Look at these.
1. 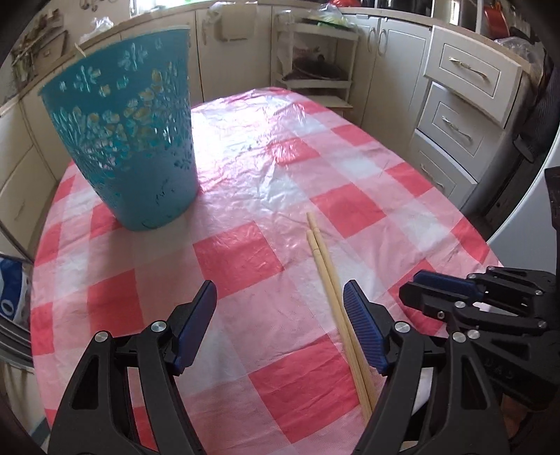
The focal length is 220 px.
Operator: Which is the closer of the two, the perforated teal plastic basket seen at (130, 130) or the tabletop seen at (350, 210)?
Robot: The perforated teal plastic basket
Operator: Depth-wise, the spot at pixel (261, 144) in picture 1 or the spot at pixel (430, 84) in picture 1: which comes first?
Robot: The spot at pixel (261, 144) in picture 1
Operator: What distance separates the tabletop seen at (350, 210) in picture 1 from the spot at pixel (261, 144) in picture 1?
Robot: 147 millimetres
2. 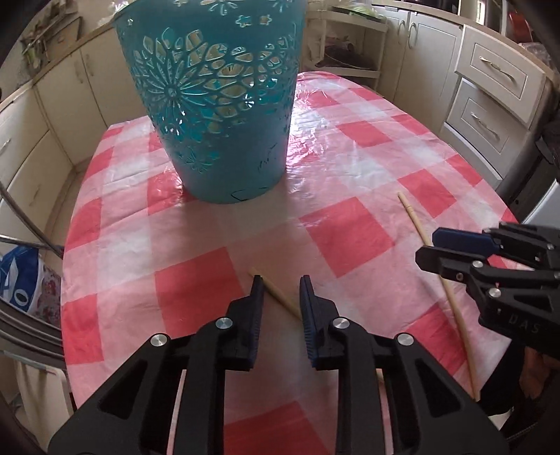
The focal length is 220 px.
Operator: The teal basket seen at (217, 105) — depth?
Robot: 97 millimetres
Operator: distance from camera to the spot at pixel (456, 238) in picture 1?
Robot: 171 millimetres
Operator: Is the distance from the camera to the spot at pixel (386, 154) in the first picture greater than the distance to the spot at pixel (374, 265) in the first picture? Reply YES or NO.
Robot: YES
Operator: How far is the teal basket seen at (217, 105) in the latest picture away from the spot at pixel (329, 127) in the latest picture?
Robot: 186 millimetres
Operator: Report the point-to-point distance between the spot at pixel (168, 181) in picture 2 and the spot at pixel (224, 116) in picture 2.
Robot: 115 millimetres
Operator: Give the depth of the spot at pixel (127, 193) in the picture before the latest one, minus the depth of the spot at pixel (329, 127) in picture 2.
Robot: -111 millimetres
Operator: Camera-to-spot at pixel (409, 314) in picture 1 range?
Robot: 130 millimetres
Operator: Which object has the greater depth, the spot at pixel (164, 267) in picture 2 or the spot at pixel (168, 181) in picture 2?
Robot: The spot at pixel (168, 181) in picture 2
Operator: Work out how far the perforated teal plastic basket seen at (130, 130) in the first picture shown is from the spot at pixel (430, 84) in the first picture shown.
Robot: 900 millimetres
